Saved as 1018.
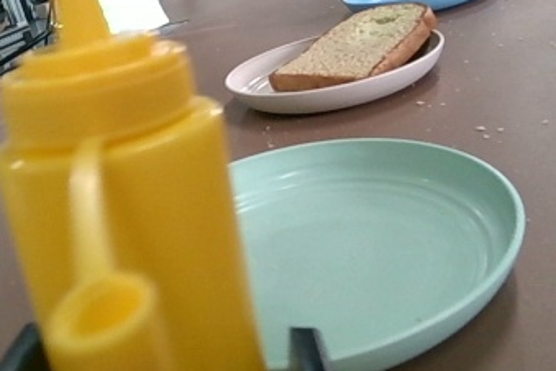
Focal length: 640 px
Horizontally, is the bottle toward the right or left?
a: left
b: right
a: left
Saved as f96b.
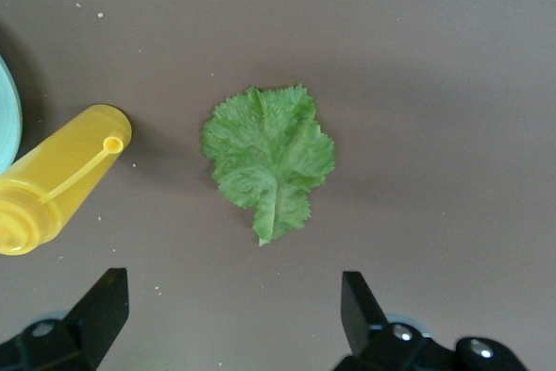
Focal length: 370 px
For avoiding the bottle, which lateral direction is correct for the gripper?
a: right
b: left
a: right
